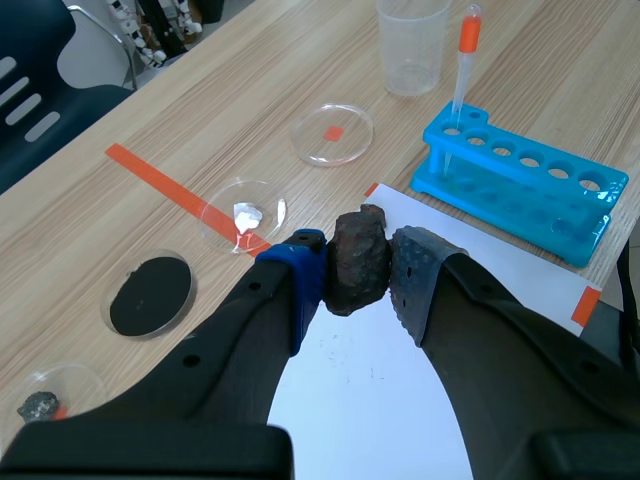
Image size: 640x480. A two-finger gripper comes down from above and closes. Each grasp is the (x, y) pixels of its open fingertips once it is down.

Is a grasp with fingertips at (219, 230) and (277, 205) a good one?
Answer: Yes

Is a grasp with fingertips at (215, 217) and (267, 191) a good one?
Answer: No

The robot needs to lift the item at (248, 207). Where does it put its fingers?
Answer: [[226, 229], [269, 207]]

